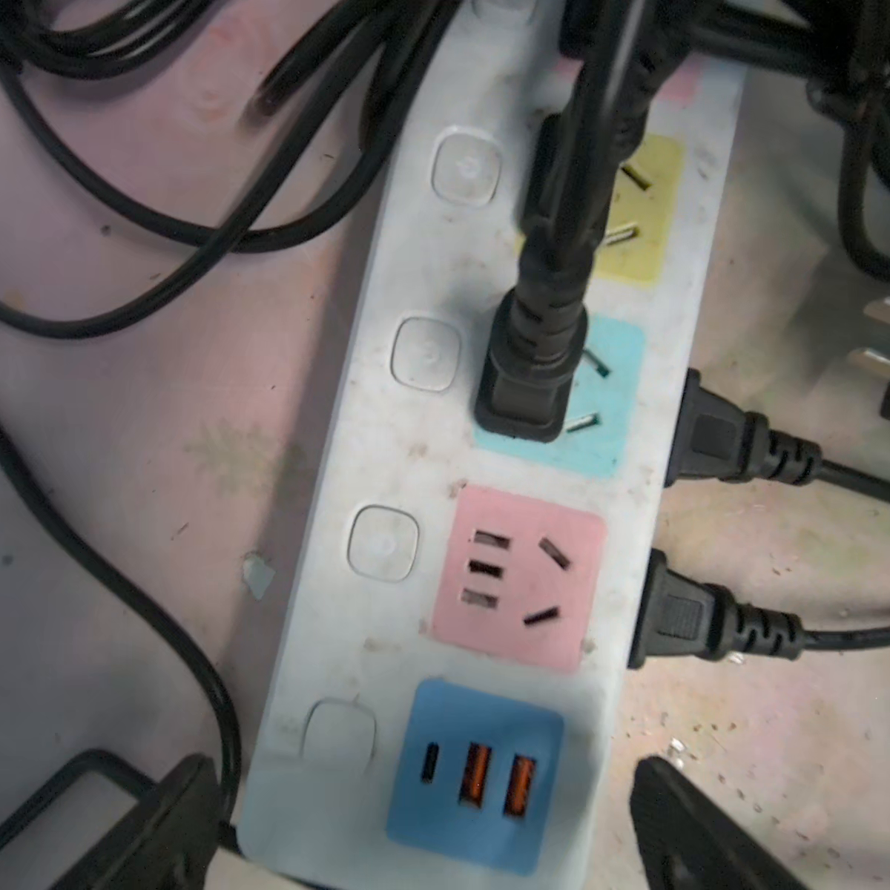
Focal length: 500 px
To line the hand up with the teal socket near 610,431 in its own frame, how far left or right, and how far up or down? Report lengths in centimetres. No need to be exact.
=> 4 to the right, 5 up
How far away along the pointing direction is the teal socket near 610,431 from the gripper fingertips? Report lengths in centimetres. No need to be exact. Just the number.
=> 4
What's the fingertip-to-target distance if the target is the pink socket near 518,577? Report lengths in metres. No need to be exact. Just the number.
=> 0.04
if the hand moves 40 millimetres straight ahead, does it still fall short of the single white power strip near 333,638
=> nope
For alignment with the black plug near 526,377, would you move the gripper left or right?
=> right
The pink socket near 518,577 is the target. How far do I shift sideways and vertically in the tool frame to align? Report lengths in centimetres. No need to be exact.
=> 2 to the right, 2 up
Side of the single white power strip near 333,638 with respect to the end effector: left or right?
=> left
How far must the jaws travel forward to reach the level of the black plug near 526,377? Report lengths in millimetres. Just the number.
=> 28
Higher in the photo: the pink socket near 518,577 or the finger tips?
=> the pink socket near 518,577
